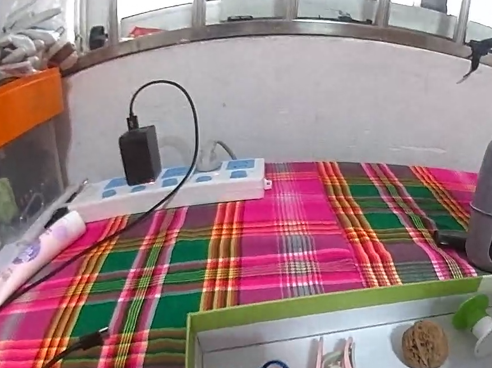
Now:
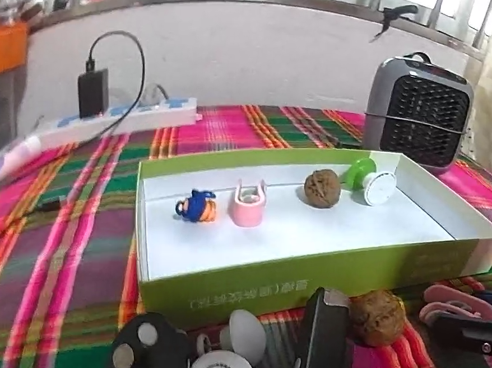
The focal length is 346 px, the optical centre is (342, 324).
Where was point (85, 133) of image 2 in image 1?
[135, 205]
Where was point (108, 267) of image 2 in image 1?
out of view
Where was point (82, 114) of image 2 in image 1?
[130, 181]
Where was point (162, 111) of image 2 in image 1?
[223, 182]
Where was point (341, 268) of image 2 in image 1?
out of view
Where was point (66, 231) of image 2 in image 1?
out of view
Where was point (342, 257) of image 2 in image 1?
out of view
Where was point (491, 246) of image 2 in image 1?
out of view
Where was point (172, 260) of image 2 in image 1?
out of view
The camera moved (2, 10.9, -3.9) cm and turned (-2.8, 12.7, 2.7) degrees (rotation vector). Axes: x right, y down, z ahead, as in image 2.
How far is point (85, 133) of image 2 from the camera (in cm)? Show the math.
Same point in image 1: (135, 205)
Lens distortion: too large to triangulate
Estimated depth ≈ 30.0 cm
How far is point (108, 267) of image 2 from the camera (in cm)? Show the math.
Same point in image 1: out of view, so can't triangulate
Estimated depth ≈ 17.4 cm
